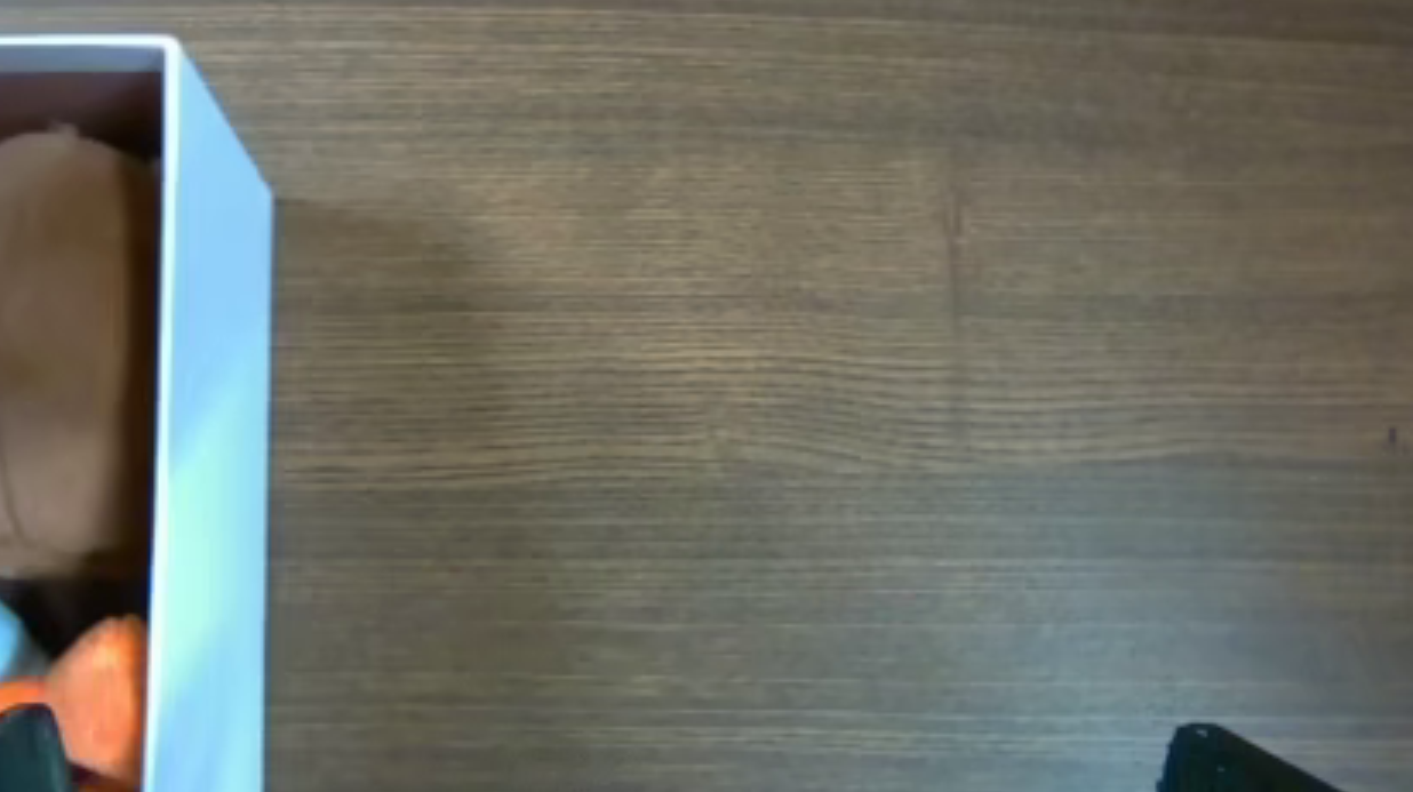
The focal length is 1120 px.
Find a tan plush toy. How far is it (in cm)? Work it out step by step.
Location: (18, 354)
Endpoints: (11, 578), (25, 136)
Span in the image = √((25 − 11)² + (578 − 136)²) = 442 px
Physical span ≈ 9.9 cm
Distance from the camera = focal length × physical span ÷ span in the image = 1120 × 9.9 ÷ 442 = 25.1 cm
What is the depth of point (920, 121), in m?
0.35
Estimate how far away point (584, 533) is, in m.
0.31
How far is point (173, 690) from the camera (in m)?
0.22
